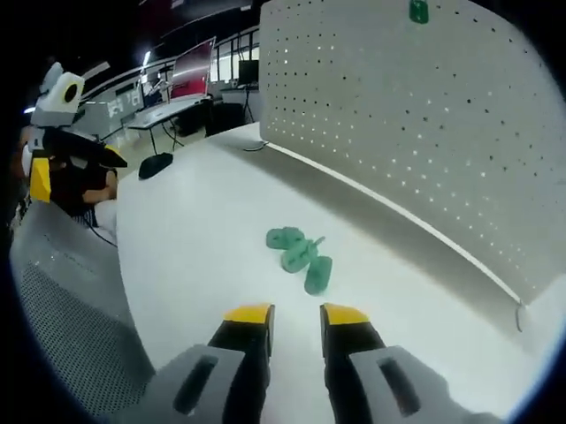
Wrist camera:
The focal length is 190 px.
Prompt: how far is the white perforated mounting plate at column 424, row 132 from the point at column 284, row 312 in real life
I need it in millimetres. Just the number.
Response: 269

Prompt: Could you estimate how far the point at column 149, row 244 is from the camera, in millimetres? Just the number.
Response: 203

Prompt: how far between the point at column 348, row 166 and the point at column 360, row 77
I need it in millimetres. Just the number.
Response: 153

Prompt: What's the camera depth reading for the point at column 360, row 77, in millimetres? Just the number.
Response: 200

Prompt: the white perforated mounting plate at column 424, row 132 further than 300 millimetres from cam
Response: No

